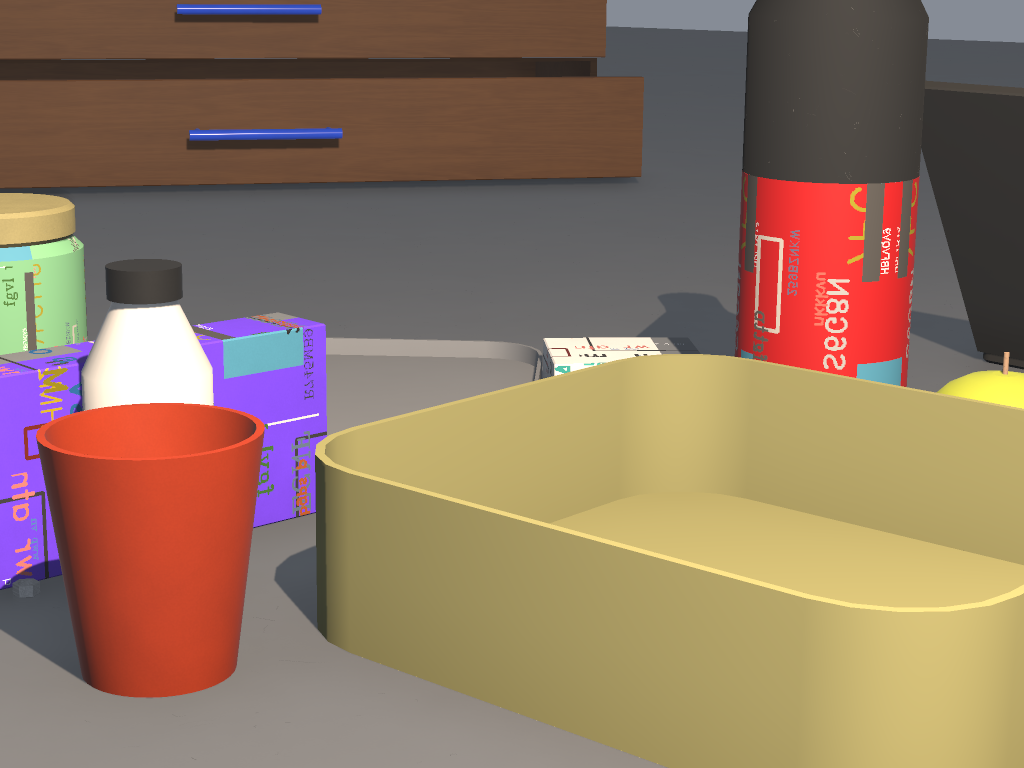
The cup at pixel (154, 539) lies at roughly 65.9 cm from the camera.
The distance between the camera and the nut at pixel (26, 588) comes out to 78.0 cm.
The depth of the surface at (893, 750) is 57.9 cm.
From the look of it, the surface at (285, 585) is 80.0 cm from the camera.
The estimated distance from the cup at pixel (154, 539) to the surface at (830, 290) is 39.4 cm.
